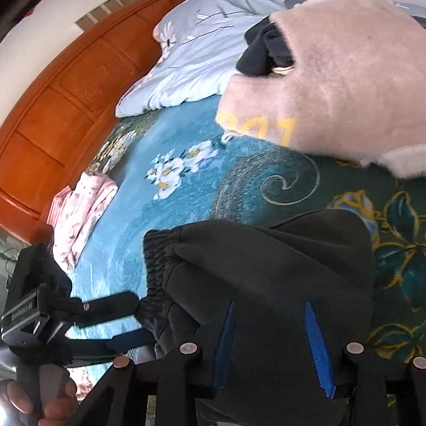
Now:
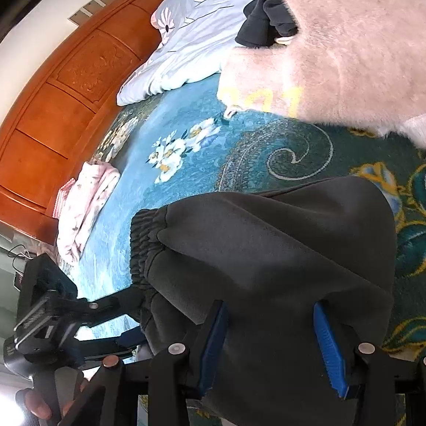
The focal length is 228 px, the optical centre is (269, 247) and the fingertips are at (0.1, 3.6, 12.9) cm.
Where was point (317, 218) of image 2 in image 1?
[311, 244]
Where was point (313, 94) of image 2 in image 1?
[304, 126]
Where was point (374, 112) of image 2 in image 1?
[357, 145]
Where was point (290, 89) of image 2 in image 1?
[284, 120]
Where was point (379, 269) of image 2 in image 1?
[360, 283]
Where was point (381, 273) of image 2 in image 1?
[362, 287]
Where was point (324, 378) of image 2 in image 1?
[314, 378]
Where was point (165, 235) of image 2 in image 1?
[182, 250]
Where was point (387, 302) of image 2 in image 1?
[368, 311]
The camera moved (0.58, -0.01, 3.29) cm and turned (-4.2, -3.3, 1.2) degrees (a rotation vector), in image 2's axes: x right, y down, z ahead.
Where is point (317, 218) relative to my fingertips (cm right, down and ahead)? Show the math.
In image 1: (311, 244)
Lens distortion: small
With the camera's turn undone = (311, 244) rotated by (4.2, 3.3, -1.2) degrees = (325, 226)
Parallax in x = 325 - 317 = 8 px, too small to triangulate
Depth by eye ≈ 13.6 cm
Right of the camera = (x - centre x) · depth / focal length = (317 - 269) · 13.6 / 228 = 2.9 cm
Down from the camera = (y - centre y) · depth / focal length = (218 - 247) · 13.6 / 228 = -1.7 cm
Offset = (right, down, depth) - fingertips = (2.9, -1.7, 13.6) - (0.1, 3.6, 12.9) = (2.8, -5.3, 0.7) cm
Would closing now pinch that exact spot? no
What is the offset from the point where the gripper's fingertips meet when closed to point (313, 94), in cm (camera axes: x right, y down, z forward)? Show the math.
In image 1: (304, 126)
Lens distortion: too large to triangulate
Depth by eye ≈ 21.9 cm
Right of the camera ≈ 5.2 cm
Down from the camera ≈ -17.9 cm
Offset = (right, down, depth) - fingertips = (5.2, -17.9, 21.9) - (0.1, 3.6, 12.9) = (5.1, -21.5, 9.0) cm
Would closing now pinch that exact spot? no
